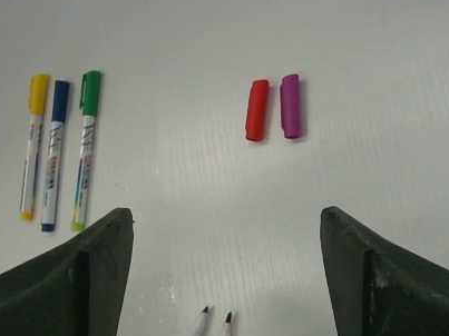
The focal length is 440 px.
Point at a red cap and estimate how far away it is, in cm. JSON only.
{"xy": [260, 87], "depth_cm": 29.9}
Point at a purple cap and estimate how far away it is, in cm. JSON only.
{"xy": [290, 89], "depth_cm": 28.8}
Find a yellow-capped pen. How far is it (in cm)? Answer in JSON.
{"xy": [39, 81], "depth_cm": 41.7}
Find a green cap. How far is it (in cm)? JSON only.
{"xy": [91, 78], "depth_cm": 38.2}
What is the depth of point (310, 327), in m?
0.264
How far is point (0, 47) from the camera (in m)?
0.475
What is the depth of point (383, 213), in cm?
25.5
